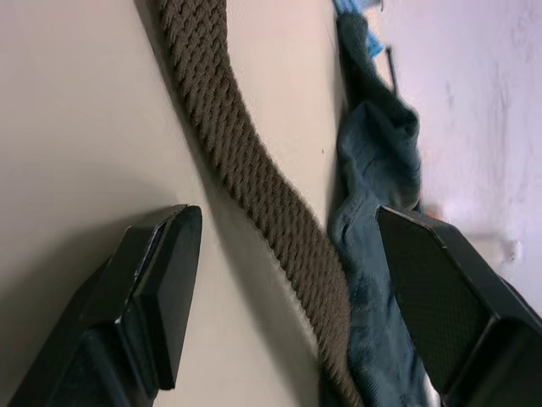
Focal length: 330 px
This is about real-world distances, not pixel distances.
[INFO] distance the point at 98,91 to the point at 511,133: 0.837 m.
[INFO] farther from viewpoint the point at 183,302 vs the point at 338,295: The point at 338,295.
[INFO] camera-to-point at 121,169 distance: 0.081 m.
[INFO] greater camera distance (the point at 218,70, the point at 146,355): The point at 218,70.
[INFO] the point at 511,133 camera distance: 0.687 m.
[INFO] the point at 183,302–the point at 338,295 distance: 0.075 m.
